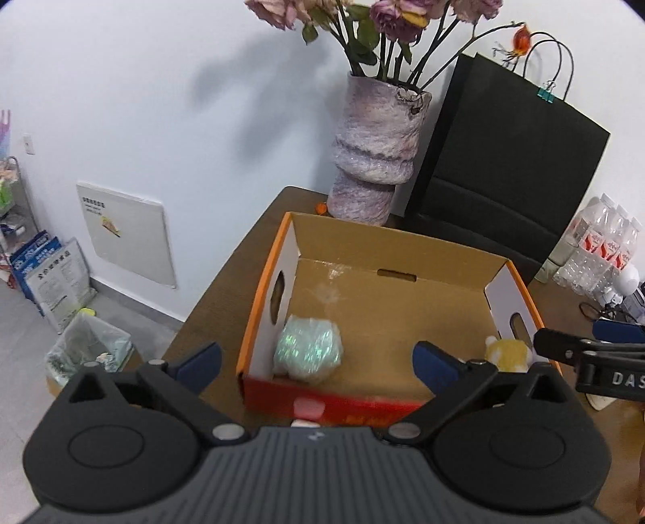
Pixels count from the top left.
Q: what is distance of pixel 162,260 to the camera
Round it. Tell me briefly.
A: That's 0.85 m.
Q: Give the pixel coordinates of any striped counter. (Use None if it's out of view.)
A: None
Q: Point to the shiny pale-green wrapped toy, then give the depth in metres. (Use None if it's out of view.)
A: 308,353, 0.24 m
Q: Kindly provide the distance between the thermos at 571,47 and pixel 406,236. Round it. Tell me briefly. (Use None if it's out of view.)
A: None
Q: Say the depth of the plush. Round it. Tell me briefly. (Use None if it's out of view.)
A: Around 0.28 m.
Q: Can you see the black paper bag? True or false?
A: true
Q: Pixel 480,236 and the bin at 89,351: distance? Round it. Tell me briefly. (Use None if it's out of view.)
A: The distance is about 1.07 m.
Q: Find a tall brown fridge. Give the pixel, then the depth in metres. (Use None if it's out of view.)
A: None
